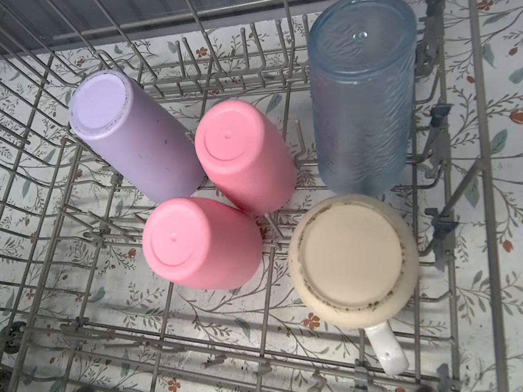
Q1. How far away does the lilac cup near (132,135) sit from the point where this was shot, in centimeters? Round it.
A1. 27 centimeters.

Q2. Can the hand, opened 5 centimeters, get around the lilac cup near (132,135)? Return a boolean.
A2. False

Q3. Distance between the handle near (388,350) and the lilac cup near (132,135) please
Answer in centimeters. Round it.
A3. They're about 25 centimeters apart.

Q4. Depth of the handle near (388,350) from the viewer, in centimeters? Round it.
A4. I'd estimate 22 centimeters.

